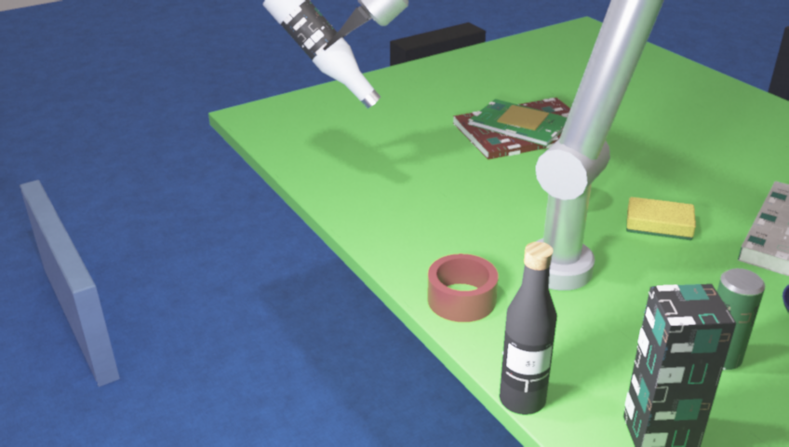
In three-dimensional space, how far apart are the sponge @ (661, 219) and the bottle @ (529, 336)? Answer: 1.6 ft
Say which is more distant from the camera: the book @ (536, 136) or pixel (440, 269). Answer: the book @ (536, 136)
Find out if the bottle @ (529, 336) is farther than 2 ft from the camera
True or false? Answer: true
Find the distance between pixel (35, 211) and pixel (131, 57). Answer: 6.5 ft
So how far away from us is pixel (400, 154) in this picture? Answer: 5.2 ft
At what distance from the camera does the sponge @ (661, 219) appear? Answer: 4.4 ft
